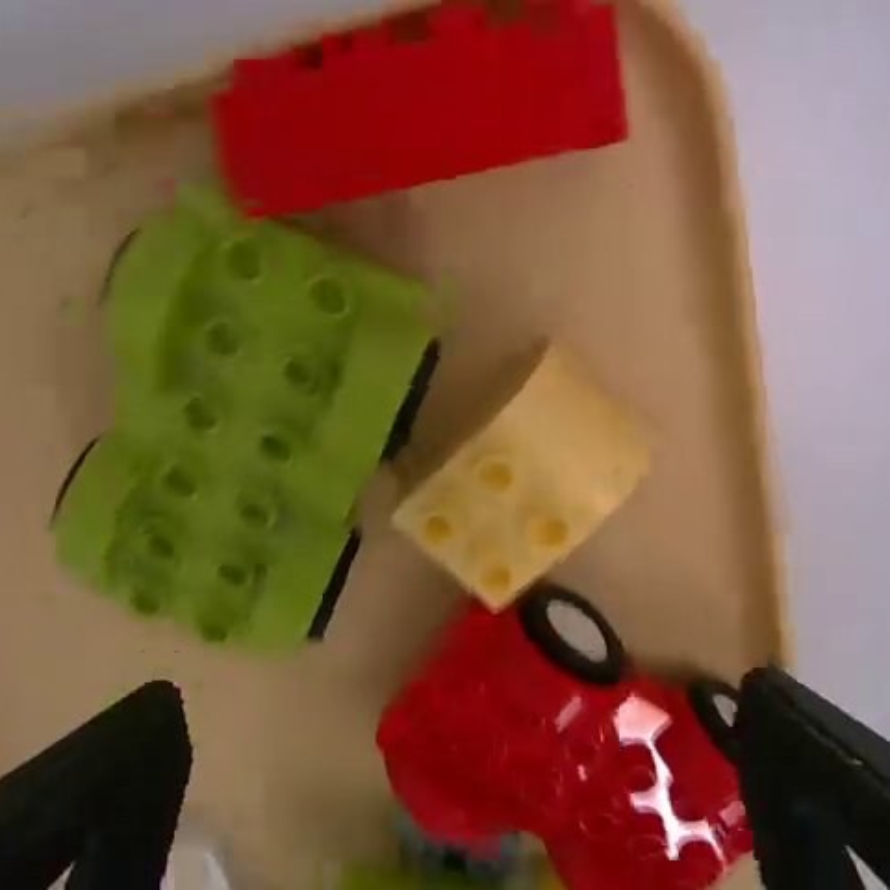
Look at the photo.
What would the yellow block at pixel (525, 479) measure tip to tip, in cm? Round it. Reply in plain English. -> The estimate for the length of the yellow block at pixel (525, 479) is 5 cm.
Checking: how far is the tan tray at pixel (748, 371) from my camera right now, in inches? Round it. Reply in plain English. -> Seen from the camera, the tan tray at pixel (748, 371) lies at a depth of 6 in.
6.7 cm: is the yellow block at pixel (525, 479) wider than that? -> No.
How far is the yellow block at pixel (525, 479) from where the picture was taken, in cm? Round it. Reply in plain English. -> The distance from the camera to the yellow block at pixel (525, 479) is 14 cm.
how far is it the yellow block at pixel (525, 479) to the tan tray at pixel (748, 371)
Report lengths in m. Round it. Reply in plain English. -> Straight-line distance, the yellow block at pixel (525, 479) to the tan tray at pixel (748, 371): 0.05 m.
